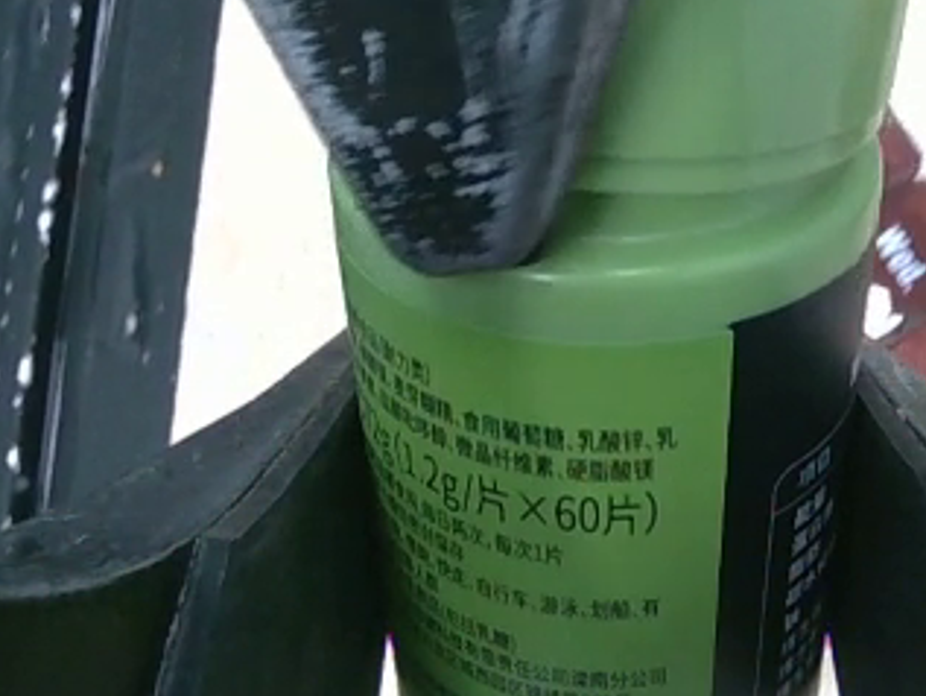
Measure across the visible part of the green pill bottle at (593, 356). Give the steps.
Real span ≈ 4.5 cm
Endpoints: (351, 325), (852, 389)
Span in pixels = √((852 - 351)² + (389 - 325)²) = 505 px
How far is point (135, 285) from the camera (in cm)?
32.1
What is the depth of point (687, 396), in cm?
8.9
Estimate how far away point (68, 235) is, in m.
0.323
